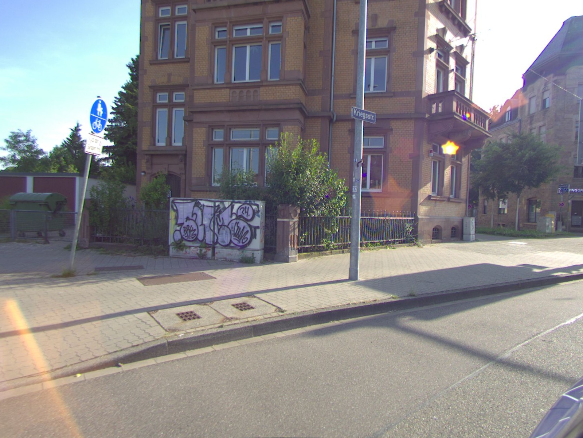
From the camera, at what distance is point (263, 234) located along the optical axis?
9470 mm

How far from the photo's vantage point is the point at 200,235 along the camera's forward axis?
859 cm

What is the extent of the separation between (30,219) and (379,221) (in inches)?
452

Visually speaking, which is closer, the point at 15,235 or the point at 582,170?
the point at 15,235

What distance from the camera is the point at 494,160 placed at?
26.4m

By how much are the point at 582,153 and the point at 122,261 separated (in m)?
16.3

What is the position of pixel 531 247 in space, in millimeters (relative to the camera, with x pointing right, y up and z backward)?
(9328, -1059, -14320)

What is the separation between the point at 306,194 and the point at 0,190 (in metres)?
17.3

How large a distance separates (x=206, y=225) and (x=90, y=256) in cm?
274

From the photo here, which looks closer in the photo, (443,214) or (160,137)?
(443,214)

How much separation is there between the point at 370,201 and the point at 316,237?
493cm

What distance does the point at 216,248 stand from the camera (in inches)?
336

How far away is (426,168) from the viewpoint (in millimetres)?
14000

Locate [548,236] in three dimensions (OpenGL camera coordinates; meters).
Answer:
(13.98, -0.93, -19.98)

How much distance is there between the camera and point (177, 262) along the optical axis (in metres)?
7.69

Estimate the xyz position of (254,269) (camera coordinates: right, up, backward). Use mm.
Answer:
(-742, -984, -7284)

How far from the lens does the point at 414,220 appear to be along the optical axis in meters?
13.5

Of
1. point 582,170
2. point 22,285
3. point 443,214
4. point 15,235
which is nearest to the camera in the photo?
point 22,285

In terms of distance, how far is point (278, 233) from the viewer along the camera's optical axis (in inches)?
335

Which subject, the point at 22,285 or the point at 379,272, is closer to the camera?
the point at 22,285

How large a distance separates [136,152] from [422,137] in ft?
40.0

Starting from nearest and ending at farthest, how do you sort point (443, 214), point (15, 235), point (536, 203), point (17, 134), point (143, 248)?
point (143, 248)
point (15, 235)
point (443, 214)
point (17, 134)
point (536, 203)

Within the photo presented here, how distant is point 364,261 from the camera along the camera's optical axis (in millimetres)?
8710
